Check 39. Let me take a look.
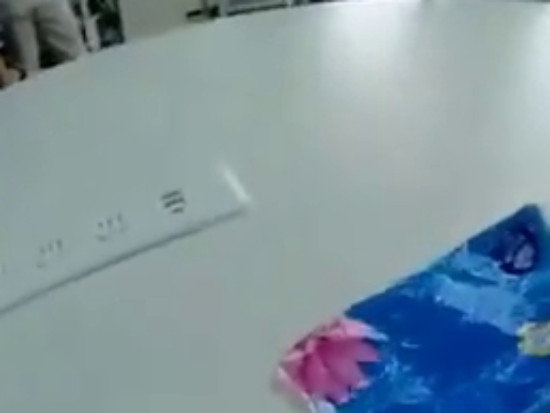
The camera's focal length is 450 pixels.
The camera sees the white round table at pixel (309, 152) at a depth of 313 millimeters.
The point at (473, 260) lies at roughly 151 millimeters from the camera.
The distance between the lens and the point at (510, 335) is 126 millimeters.
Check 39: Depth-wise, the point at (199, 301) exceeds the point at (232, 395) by 45 millimeters.
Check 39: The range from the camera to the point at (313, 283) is 210 millimeters.
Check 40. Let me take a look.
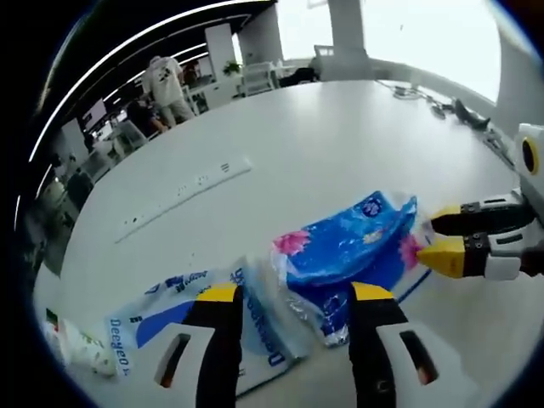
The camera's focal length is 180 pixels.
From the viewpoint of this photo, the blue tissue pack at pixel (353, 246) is 141 millimeters away.
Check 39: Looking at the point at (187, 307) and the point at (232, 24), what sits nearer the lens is the point at (187, 307).
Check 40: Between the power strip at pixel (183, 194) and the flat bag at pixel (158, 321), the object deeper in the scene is the power strip.
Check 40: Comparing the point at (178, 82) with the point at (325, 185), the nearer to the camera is the point at (325, 185).
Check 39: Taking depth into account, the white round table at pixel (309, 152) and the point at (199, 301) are 143 millimeters apart.
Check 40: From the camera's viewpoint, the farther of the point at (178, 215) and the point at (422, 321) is the point at (178, 215).
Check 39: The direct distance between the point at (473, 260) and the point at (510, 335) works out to 34 millimeters.
